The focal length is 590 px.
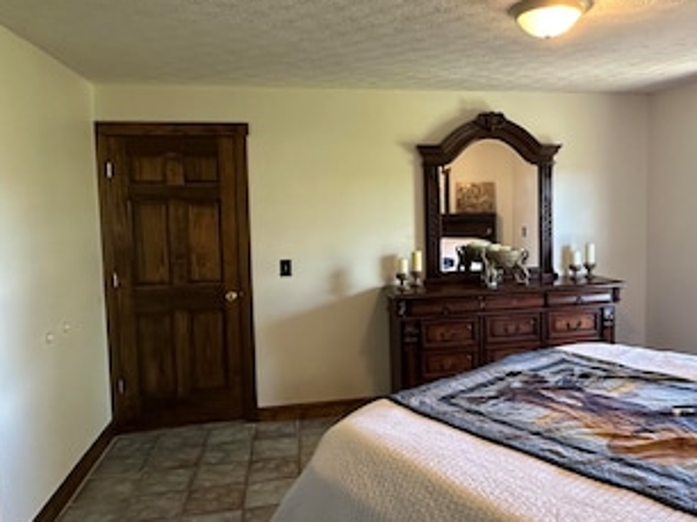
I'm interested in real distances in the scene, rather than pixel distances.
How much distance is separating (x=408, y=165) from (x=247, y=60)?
1399 millimetres

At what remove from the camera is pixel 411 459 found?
1.67m

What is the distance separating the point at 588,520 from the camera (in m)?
1.27

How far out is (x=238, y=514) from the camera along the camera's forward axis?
2.97 m

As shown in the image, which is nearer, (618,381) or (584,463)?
(584,463)

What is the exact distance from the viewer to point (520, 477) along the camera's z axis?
1.50 metres

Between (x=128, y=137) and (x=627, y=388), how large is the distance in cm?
333

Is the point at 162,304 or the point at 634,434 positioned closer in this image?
the point at 634,434

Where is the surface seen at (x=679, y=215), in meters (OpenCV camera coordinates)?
(2.41, -0.33, 3.99)

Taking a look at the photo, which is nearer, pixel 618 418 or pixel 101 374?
pixel 618 418

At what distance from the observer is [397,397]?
2179 millimetres

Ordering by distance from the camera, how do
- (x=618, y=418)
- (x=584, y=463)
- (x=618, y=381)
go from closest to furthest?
(x=584, y=463) < (x=618, y=418) < (x=618, y=381)

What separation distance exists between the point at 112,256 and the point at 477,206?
8.22 feet

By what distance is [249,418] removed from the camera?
4.19 metres

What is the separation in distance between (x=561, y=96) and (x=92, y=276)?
346cm

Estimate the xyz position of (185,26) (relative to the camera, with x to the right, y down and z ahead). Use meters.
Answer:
(-0.70, -1.04, 2.65)

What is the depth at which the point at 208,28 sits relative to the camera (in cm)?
268

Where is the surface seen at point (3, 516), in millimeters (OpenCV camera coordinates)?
(-1375, 1029, 2595)

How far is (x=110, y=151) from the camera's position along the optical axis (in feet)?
13.0

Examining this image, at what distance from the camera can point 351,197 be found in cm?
415

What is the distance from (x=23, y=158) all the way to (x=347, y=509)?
2.22 meters

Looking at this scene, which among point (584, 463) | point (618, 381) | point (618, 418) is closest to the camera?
point (584, 463)

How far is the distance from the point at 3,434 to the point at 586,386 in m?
2.36
